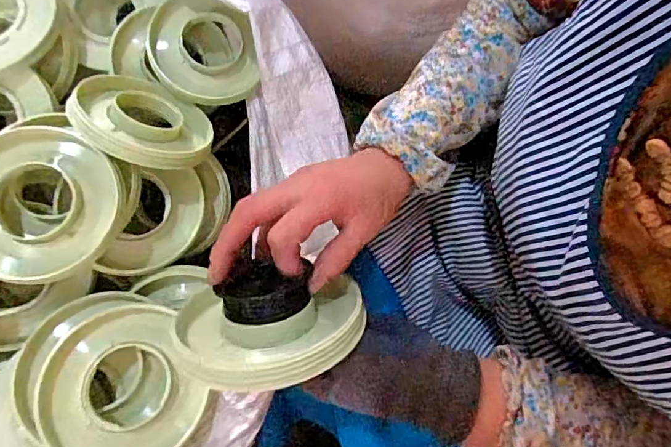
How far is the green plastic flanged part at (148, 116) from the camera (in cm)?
47.4
